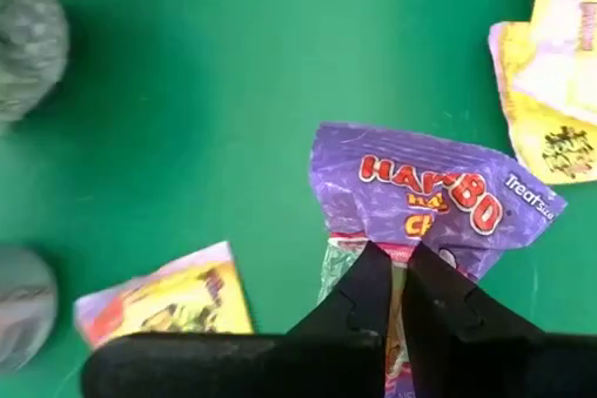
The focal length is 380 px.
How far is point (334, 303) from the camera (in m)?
0.07
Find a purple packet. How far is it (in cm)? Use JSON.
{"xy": [433, 202], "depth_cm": 10.1}
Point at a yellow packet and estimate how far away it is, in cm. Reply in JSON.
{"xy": [168, 296], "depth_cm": 17.5}
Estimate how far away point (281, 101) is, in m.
0.19
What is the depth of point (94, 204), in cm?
19.7
